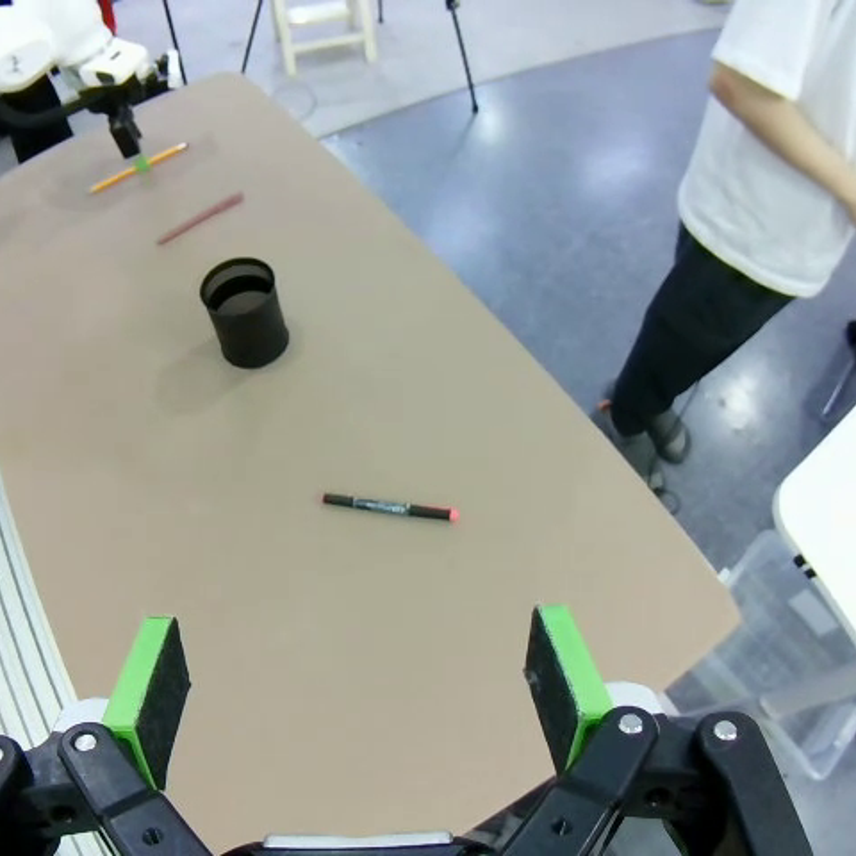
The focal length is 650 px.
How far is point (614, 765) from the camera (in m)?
0.08
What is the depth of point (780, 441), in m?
1.61
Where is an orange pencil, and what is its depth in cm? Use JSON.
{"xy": [170, 152], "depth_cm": 95.2}
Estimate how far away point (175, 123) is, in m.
1.00
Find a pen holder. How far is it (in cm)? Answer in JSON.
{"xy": [236, 293], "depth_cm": 71.1}
